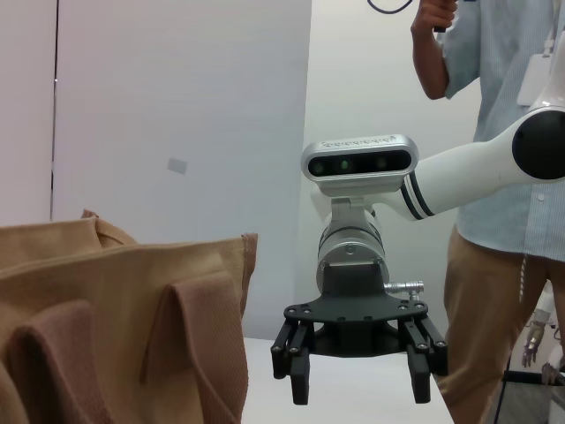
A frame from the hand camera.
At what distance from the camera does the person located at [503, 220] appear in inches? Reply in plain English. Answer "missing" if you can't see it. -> The person located at [503, 220] lies at roughly 37.2 in from the camera.
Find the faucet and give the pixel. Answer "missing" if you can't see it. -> missing
